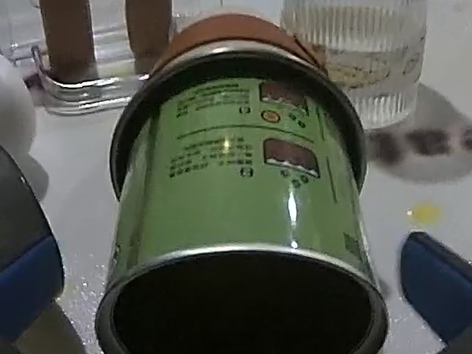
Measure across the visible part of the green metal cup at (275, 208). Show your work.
Real span ≈ 6.3 cm
Edges: (119, 205), (361, 211)
Span in the image = sqrt((361 - 119)^2 + (211 - 205)^2) = 242 px
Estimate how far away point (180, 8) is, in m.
0.314
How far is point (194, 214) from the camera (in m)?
0.131
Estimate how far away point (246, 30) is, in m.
0.201
